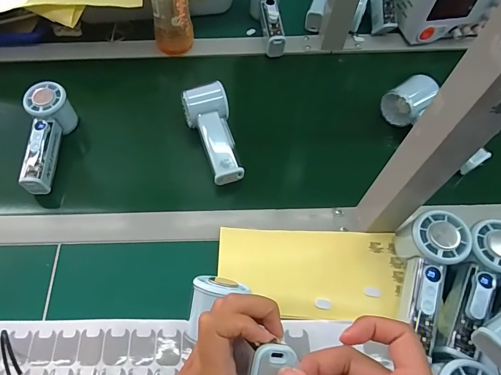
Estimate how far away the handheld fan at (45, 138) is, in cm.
49.8
